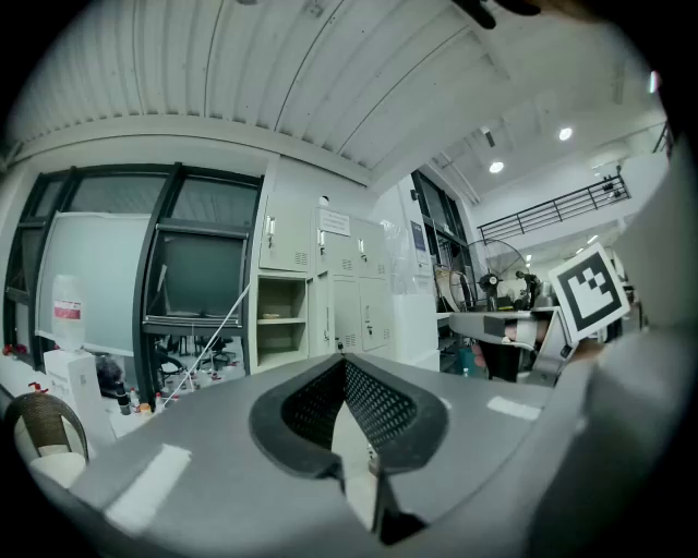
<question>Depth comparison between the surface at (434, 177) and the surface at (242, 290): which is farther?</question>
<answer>the surface at (434, 177)</answer>
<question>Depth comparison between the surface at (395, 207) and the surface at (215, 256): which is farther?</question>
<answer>the surface at (395, 207)</answer>
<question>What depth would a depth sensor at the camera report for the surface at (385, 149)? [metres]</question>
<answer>approximately 1.59 m</answer>
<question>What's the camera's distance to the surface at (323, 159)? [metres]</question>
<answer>approximately 1.53 m</answer>
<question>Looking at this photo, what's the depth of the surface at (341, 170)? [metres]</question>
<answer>approximately 1.69 m</answer>
